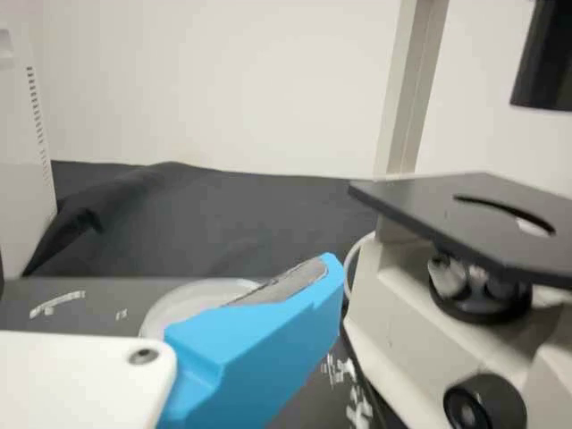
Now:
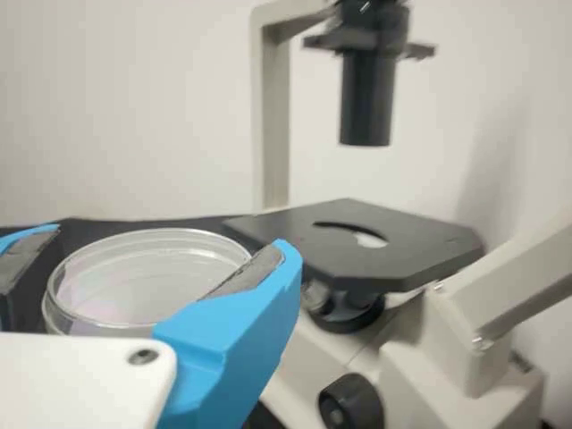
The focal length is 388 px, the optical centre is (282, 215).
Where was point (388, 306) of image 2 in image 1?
[532, 300]
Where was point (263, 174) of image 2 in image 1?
[397, 132]
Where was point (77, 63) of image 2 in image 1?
out of view
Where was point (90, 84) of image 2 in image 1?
[203, 22]
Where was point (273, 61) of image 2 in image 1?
out of view
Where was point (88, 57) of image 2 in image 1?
out of view
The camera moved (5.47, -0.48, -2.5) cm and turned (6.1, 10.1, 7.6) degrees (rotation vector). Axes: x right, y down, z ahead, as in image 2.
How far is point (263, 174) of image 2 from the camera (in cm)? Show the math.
Match in image 1: (397, 132)
Lens distortion: small
Without the rotation = (397, 132) rotated by (-6.1, -10.1, -7.6) degrees = (316, 167)
Disparity in x = 316 - 263 = 53 px
Pixels from centre = 316 - 282 = 34 px
Depth = (focal length × move right - pixels from centre × move ahead) / disparity = (388 × 5.47 - 34 × (-2.5)) / 53 = (2122.36 - (-85)) / 53 = 2207.36 / 53 = 41.6 cm
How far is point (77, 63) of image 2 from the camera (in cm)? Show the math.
Match in image 1: out of view, so can't triangulate
Estimated depth ≈ 86.1 cm
